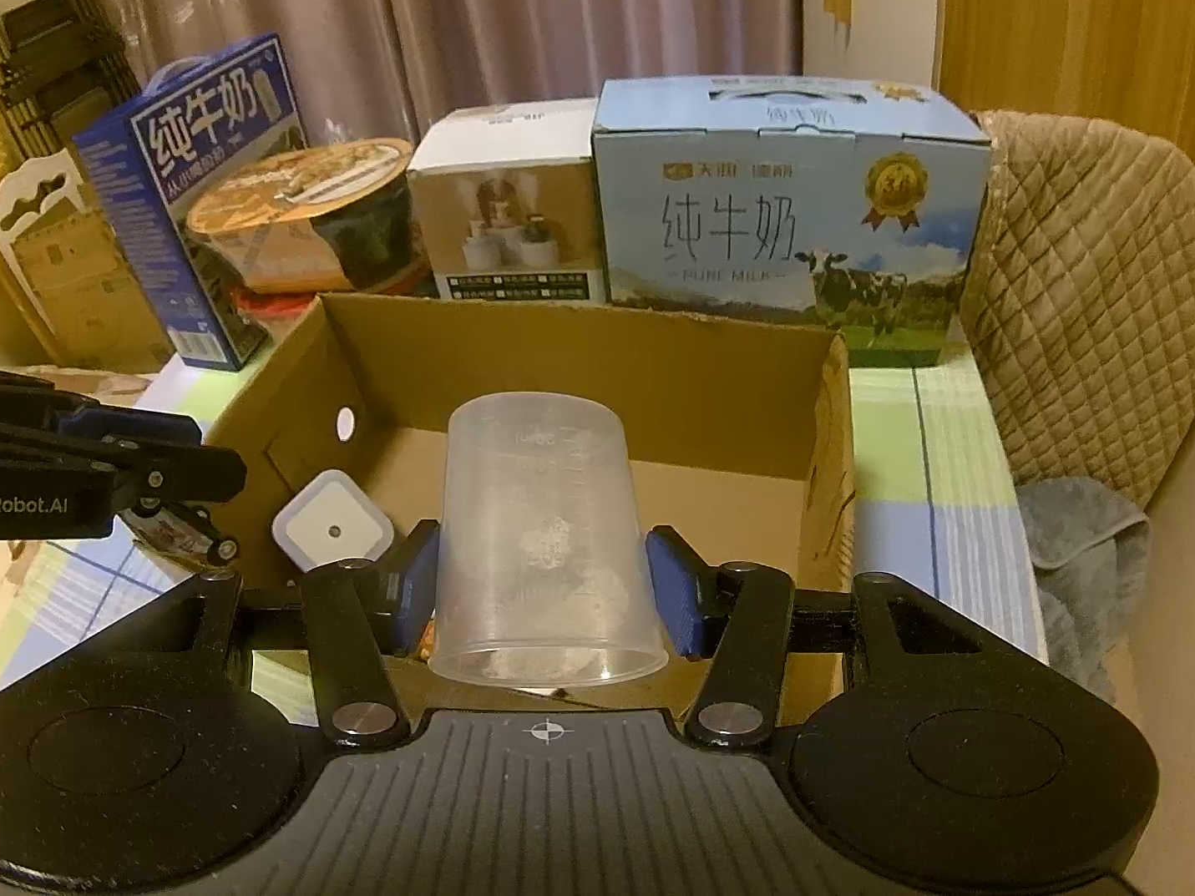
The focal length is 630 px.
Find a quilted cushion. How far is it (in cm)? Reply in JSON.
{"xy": [1060, 336], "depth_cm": 44.7}
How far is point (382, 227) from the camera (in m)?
0.448
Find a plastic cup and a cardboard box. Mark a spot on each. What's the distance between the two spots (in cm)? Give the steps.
Plastic cup: at (545, 596), depth ≈ 11.6 cm
Cardboard box: at (782, 200), depth ≈ 37.0 cm
Gap in the image plane ≈ 22.1 cm
Depth gap = 37.0 − 11.6 = 25.4 cm
Distance = √(gap in the image plane² + depth gap²) = √(22.1² + 25.4²) = 33.7 cm
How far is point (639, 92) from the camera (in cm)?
40.7
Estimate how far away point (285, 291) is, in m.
0.480
